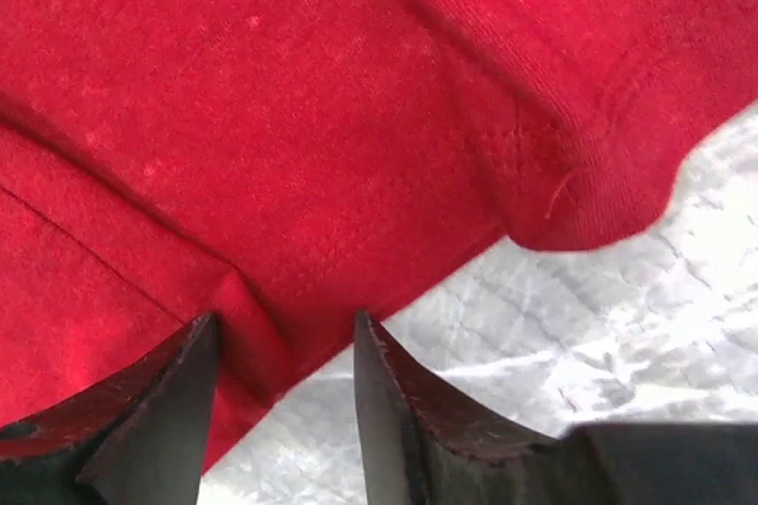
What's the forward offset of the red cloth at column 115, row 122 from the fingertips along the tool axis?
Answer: Approximately 0.9 in.
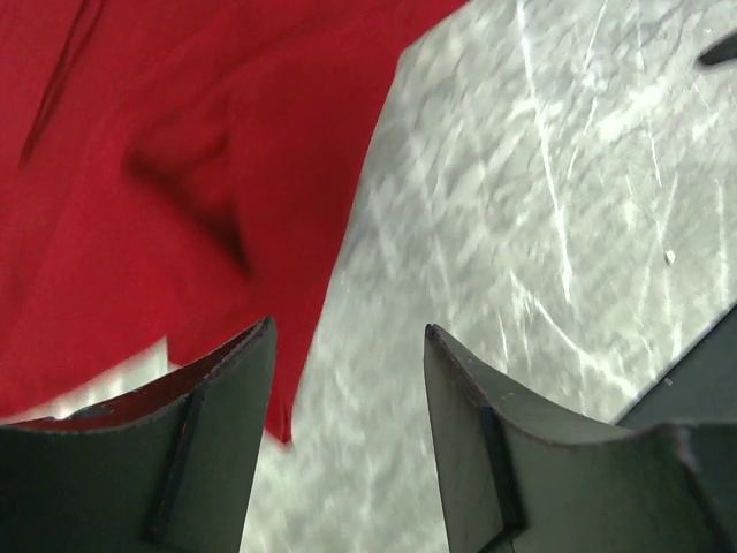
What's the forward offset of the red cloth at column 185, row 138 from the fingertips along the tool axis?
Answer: Approximately 3.1 in.
